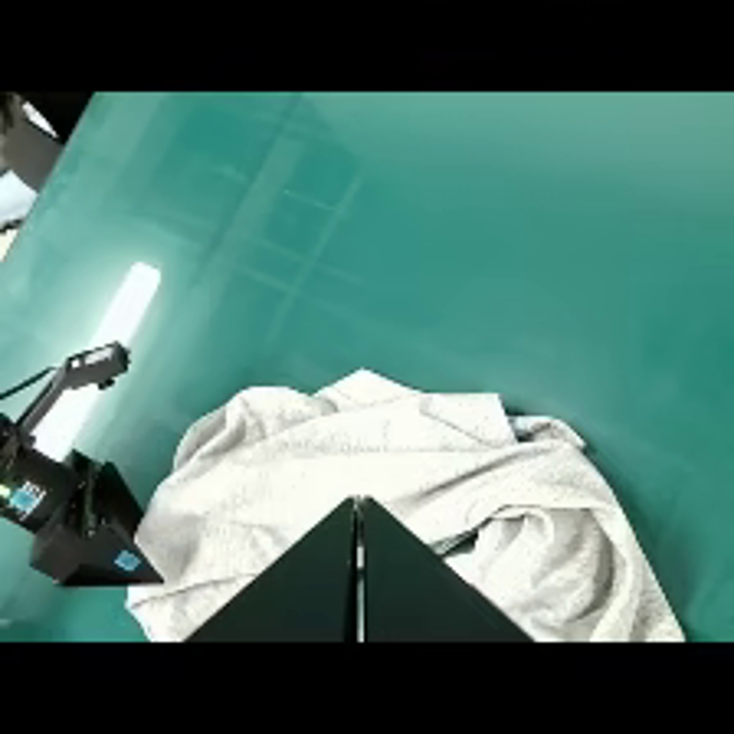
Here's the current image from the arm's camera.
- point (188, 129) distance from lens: 81cm
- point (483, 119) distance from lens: 64cm
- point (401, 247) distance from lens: 64cm
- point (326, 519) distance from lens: 15cm
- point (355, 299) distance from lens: 65cm
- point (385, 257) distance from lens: 65cm
